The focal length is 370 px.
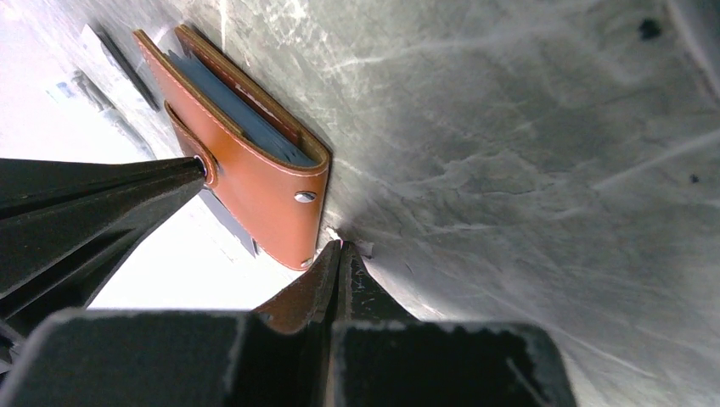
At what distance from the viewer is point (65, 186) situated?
0.13 m

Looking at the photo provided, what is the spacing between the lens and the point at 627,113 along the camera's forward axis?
0.04 metres

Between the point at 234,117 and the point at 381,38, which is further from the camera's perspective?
the point at 234,117

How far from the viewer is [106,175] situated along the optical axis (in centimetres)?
13.6

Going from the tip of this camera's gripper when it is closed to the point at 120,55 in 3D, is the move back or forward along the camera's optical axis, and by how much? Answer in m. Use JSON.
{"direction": "forward", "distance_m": 0.072}

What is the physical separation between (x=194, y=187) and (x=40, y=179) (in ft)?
0.17

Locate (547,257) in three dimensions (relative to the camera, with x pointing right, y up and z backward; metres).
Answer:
(0.037, -0.010, -0.072)

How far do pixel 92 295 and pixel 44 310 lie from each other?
0.02 meters

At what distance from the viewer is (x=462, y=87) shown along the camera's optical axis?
2.37 inches

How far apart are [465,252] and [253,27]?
7.9 centimetres

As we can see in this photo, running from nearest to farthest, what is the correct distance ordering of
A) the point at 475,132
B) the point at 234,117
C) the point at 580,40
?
the point at 580,40 < the point at 475,132 < the point at 234,117

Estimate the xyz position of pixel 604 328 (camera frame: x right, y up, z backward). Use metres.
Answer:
(0.050, -0.025, -0.074)

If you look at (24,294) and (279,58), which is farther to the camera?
(24,294)

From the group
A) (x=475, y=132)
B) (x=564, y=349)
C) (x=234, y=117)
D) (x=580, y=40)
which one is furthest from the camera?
(x=234, y=117)

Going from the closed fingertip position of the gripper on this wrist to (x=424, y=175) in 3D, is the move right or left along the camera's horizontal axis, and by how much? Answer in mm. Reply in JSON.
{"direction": "right", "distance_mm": 21}

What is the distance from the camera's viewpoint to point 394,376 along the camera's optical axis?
0.03 metres

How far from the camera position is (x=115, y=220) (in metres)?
0.13

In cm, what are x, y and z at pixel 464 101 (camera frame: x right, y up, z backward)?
(1.8, 1.8, -6.2)

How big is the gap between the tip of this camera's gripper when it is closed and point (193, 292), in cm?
59.0

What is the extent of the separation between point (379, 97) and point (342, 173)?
39 mm

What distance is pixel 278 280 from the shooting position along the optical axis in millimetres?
370

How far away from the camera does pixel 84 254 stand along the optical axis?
0.14 m

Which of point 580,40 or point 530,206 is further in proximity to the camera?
point 530,206

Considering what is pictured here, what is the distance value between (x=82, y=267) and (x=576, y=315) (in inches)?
6.58

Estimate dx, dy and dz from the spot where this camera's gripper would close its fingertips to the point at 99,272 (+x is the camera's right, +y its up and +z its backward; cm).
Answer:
(-10.8, -1.2, -1.0)

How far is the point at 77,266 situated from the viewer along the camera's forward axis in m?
0.14

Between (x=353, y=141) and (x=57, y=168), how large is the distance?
0.11 metres
